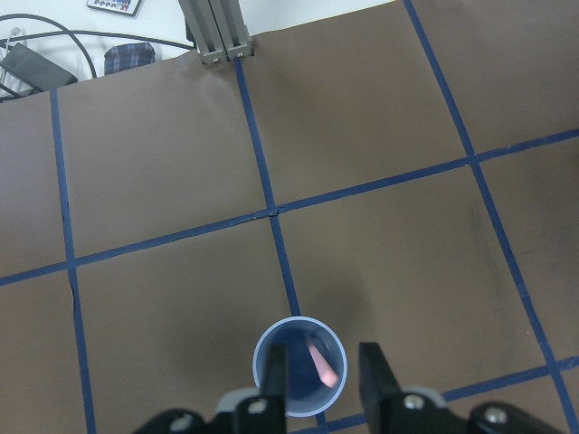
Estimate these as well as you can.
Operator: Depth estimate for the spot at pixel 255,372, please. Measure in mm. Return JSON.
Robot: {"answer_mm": 351}
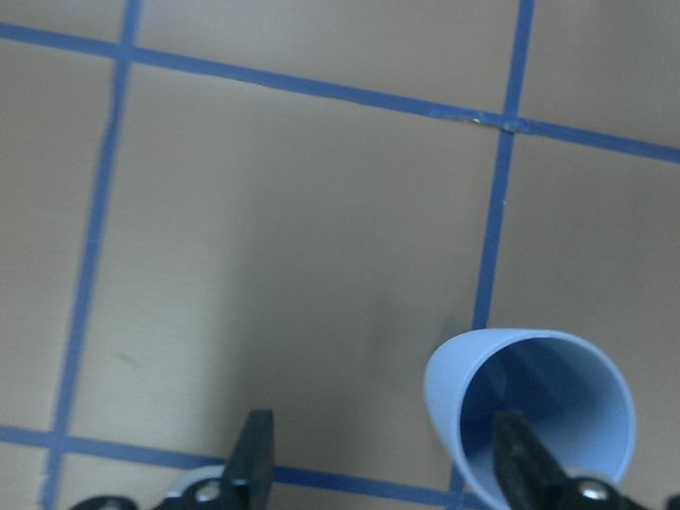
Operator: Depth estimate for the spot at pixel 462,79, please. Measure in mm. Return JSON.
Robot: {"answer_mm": 349}
